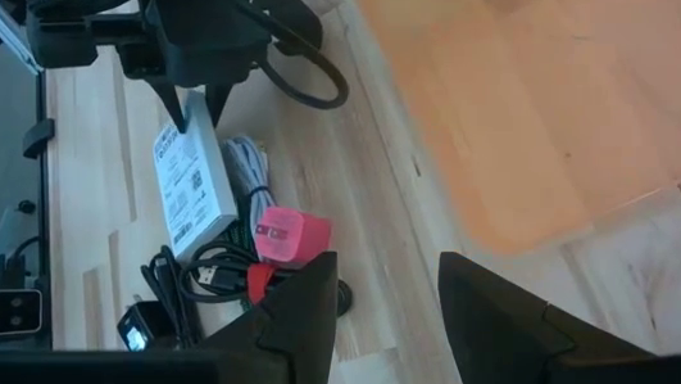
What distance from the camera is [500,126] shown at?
25.9cm

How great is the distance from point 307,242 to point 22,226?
412 millimetres

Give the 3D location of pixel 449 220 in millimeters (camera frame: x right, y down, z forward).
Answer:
(69, 18, 263)

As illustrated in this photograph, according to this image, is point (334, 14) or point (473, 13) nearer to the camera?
point (473, 13)

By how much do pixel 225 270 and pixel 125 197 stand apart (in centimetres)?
18.4

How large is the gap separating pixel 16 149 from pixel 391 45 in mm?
518

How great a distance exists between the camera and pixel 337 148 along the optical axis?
31.3 cm

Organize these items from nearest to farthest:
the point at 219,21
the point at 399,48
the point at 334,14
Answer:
1. the point at 219,21
2. the point at 399,48
3. the point at 334,14

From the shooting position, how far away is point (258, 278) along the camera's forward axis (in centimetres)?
28.6

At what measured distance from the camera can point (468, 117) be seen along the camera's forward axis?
270 millimetres

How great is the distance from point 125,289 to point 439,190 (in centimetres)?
30.5

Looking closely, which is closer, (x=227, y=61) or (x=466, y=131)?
(x=227, y=61)

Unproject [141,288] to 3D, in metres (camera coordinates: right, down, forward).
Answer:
(-0.180, 0.087, 0.382)

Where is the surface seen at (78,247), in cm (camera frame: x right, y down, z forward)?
(-27.2, 5.7, 43.9)

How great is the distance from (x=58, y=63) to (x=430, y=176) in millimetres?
238

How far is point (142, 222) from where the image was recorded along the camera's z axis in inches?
15.71

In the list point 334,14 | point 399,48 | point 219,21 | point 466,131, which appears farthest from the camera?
point 334,14

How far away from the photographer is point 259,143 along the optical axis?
13.77 inches

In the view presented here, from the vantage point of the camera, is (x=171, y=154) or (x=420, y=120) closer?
(x=420, y=120)

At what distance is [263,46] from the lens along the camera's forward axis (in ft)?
0.798

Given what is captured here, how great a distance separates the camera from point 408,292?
266 millimetres

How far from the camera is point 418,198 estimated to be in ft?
0.904

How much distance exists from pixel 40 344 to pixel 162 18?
1.251ft
